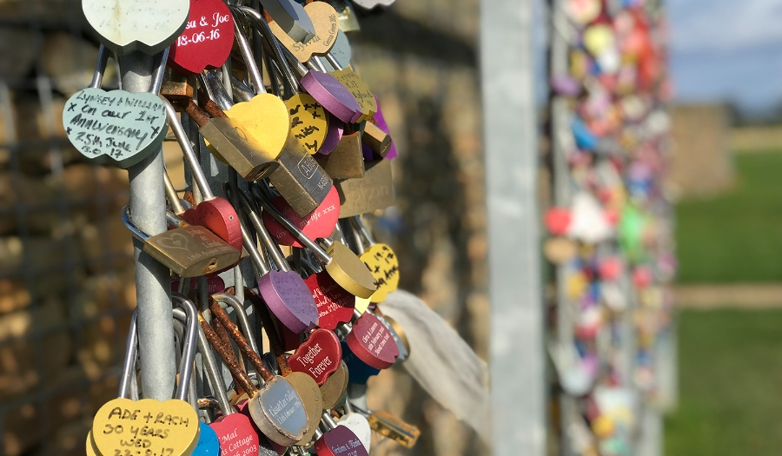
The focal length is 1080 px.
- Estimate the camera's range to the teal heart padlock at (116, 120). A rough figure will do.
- around 471mm
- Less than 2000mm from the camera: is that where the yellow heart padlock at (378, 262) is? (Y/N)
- Y
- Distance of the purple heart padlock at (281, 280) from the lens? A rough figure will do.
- around 529mm
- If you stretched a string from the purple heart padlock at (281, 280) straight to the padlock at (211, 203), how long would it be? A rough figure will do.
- around 61mm
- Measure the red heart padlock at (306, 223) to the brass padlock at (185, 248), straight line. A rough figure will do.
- around 110mm
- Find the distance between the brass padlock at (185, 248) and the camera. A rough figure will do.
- around 468mm
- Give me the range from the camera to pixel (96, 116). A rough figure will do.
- around 474mm
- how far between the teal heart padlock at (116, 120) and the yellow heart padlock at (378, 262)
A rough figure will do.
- around 224mm
